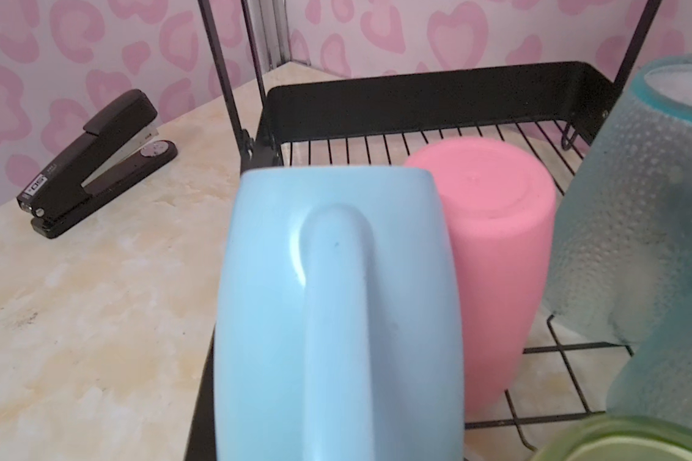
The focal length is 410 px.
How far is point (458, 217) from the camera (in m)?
0.143
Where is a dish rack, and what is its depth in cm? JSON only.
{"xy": [538, 106], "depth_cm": 37.7}
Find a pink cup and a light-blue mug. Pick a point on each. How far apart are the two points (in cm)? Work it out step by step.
Pink cup: at (497, 192), depth ≈ 14.8 cm
Light-blue mug: at (338, 348), depth ≈ 7.7 cm
Difference across the image ≈ 7.1 cm
Depth difference = 14.8 - 7.7 = 7.1 cm
Total distance = √(difference across the image² + depth difference²) = √(7.1² + 7.1²) = 10.0 cm
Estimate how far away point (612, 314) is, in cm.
21.1
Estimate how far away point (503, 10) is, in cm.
40.6
